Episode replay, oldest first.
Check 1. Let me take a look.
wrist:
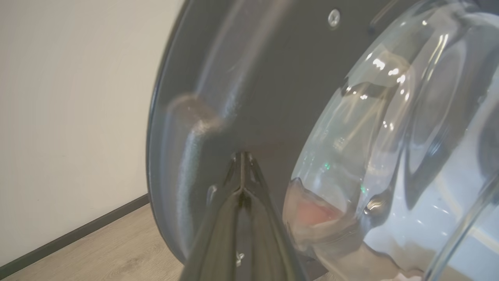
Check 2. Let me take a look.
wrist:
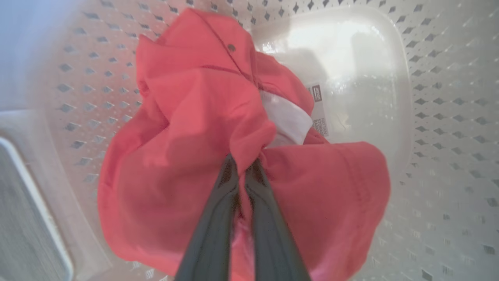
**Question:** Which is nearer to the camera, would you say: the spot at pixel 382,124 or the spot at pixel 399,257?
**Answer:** The closer one is the spot at pixel 399,257.

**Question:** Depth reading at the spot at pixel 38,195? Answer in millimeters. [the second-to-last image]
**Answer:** 568mm, roughly.

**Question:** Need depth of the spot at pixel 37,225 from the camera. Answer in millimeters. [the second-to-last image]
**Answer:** 592mm.

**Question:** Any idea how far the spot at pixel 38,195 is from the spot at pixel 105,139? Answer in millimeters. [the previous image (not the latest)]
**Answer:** It's about 257mm.

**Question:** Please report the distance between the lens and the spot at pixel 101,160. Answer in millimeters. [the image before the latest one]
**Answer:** I'd say 666mm.

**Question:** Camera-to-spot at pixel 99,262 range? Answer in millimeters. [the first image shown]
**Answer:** Estimated at 600mm.

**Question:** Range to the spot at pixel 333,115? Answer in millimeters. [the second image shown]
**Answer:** Roughly 206mm from the viewpoint.

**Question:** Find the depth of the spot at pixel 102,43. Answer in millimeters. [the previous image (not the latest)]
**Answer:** I'd say 523mm.

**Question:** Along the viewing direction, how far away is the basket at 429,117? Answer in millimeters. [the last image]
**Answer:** Looks like 134mm.

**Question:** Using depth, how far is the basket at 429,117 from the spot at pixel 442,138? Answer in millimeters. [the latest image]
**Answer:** It's about 17mm.

